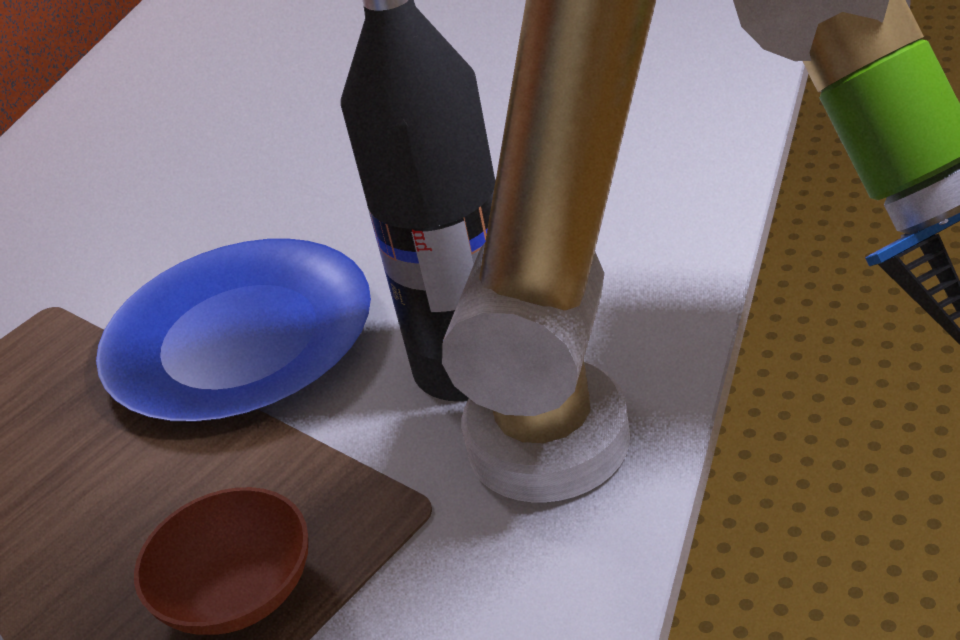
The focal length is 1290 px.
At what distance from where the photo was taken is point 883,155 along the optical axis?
0.719 meters

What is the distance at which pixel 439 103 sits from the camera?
2.594 ft

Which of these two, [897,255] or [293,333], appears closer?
[897,255]

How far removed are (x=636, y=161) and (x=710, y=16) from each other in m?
0.267

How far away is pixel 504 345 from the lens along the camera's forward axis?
2.531ft

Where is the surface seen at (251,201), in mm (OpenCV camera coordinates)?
(-210, -109, 1192)

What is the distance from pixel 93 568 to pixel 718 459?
4.266 feet

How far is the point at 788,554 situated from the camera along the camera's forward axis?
1.841 meters

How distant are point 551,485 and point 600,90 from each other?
28.1 centimetres

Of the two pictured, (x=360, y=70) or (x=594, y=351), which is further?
(x=594, y=351)

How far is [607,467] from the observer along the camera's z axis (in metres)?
0.843

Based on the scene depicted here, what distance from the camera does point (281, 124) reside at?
4.243 feet

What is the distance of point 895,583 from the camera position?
5.819 feet

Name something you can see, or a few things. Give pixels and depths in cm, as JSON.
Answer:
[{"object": "bowl", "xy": [222, 561], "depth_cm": 84.5}]

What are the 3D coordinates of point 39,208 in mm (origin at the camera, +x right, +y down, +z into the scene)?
(-424, -107, 1245)

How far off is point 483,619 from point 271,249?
1.419 ft

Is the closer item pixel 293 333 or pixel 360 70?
pixel 360 70

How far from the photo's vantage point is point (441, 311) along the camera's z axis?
2.894 ft
